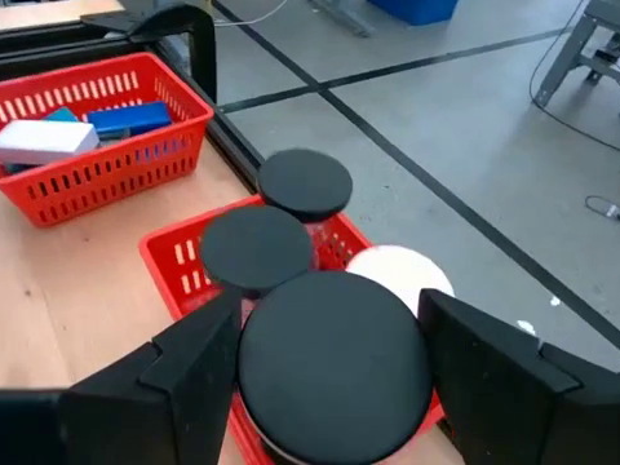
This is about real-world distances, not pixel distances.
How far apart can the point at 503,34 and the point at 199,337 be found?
3219mm

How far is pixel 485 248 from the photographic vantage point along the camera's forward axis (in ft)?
4.760

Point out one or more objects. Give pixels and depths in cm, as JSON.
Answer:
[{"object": "black-capped hourglass", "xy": [335, 348], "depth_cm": 9.0}]

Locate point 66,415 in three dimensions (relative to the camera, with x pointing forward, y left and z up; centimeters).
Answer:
(3.6, 2.2, -1.6)

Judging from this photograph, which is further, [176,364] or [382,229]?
[382,229]

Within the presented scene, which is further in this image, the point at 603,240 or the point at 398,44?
the point at 398,44

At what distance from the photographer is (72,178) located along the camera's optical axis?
0.260 metres

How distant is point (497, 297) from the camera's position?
131.9 cm

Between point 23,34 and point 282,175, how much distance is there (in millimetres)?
386

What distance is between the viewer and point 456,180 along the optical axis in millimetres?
1681

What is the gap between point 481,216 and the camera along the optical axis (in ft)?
5.111

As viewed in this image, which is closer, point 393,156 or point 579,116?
point 393,156

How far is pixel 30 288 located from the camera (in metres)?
0.247

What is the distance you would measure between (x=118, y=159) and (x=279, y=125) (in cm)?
154.9

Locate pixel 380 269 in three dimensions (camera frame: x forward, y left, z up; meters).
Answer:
(0.162, -0.027, -0.014)

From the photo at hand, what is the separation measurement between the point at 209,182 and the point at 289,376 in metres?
0.262

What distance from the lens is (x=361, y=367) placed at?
0.088 metres

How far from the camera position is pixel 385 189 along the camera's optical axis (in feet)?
5.215
